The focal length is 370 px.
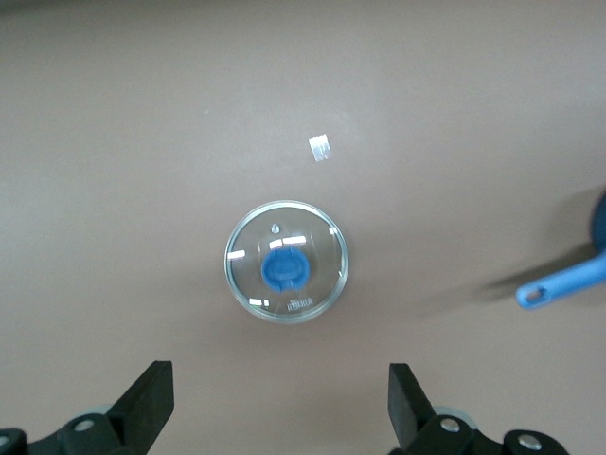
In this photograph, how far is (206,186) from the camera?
0.50 meters

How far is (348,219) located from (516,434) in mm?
424

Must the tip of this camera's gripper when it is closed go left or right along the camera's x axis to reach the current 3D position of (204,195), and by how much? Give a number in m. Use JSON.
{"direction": "left", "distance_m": 0.129}

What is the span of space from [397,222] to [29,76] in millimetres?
531

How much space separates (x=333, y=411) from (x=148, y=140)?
18.57 inches

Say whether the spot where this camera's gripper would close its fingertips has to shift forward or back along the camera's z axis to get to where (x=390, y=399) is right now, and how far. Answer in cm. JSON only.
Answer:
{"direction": "back", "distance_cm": 1.9}

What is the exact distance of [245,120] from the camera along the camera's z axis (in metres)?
0.50

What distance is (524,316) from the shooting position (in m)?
0.54

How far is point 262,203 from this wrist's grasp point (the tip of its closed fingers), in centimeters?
36.3

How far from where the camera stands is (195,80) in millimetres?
488

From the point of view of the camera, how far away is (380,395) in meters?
0.55

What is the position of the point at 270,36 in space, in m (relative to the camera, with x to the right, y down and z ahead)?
(-0.047, -0.259, 0.485)

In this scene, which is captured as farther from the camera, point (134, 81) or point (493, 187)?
point (493, 187)

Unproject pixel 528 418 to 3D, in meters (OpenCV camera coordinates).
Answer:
(0.343, 0.288, 0.560)

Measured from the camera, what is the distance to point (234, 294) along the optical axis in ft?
1.71

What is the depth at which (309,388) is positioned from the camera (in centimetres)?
54.2

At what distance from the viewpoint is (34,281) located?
51.1 centimetres

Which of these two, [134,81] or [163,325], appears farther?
[163,325]

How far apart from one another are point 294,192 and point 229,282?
0.15 metres

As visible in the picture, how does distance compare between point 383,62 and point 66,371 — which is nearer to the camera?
point 383,62

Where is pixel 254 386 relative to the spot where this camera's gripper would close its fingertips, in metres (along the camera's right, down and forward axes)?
(-0.066, 0.165, 0.375)

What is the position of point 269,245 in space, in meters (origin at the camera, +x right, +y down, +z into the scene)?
(-0.051, 0.020, 0.516)

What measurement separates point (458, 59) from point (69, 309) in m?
0.65

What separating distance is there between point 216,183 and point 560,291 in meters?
0.45

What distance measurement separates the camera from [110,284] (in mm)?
515
